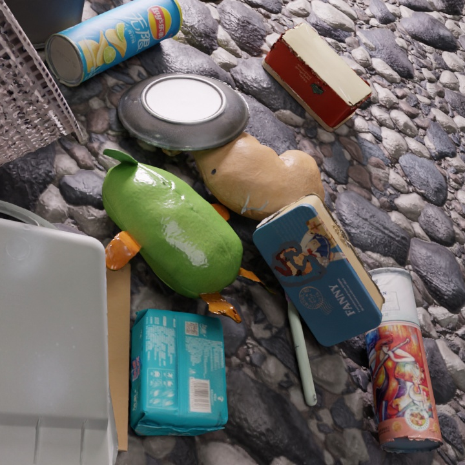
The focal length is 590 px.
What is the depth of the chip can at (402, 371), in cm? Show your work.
Edge pixels: (381, 268), (412, 451)
Real size across the view ~ 22.8 cm
Apparent size = sqrt((412 - 381)**2 + (451 - 268)**2) = 186 px
Distance = focal length * real size / apparent size = 590 * 22.8 / 186 = 72.3 cm
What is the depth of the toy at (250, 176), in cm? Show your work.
Edge pixels: (208, 190), (311, 156)
Real size across the view ~ 14.4 cm
Apparent size = sqrt((311 - 208)**2 + (190 - 156)**2) = 108 px
Distance = focal length * real size / apparent size = 590 * 14.4 / 108 = 78.7 cm
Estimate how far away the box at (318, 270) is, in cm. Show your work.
Edge pixels: (283, 207), (363, 334)
Real size across the view ~ 18.0 cm
Apparent size = sqrt((363 - 283)**2 + (334 - 207)**2) = 150 px
Distance = focal length * real size / apparent size = 590 * 18.0 / 150 = 70.8 cm
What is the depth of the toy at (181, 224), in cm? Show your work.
Edge pixels: (106, 149), (239, 322)
Real size across the view ~ 24.9 cm
Apparent size = sqrt((239 - 106)**2 + (322 - 149)**2) = 218 px
Distance = focal length * real size / apparent size = 590 * 24.9 / 218 = 67.4 cm
